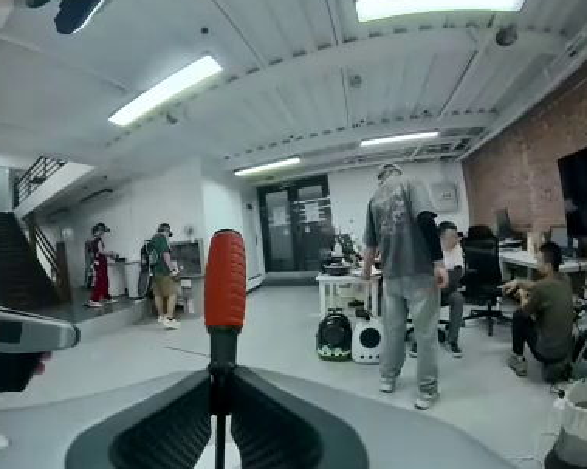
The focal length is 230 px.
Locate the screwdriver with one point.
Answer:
[225,284]

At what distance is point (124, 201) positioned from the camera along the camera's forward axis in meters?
3.828

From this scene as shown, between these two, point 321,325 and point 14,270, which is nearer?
point 321,325

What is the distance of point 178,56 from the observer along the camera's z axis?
5.291 feet

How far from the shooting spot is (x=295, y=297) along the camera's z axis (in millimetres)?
4291

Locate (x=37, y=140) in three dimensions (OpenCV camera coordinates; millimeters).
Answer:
(-2921, -1277, 1664)

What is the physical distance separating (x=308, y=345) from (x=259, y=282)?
9.971ft

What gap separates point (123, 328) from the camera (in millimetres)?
2609

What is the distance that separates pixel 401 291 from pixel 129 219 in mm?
4522

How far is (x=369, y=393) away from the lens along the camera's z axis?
4.945ft

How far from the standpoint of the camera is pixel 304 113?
10.341 ft

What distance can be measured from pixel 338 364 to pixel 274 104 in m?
2.944

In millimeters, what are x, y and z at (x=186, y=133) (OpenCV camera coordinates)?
(-1417, -1453, 2937)

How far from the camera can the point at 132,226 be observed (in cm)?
376.8

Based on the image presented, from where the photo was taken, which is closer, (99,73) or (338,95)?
(99,73)

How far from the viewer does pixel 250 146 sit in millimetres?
3875

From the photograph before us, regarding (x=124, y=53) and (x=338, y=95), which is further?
(x=338, y=95)

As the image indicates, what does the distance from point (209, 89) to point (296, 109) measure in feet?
3.950
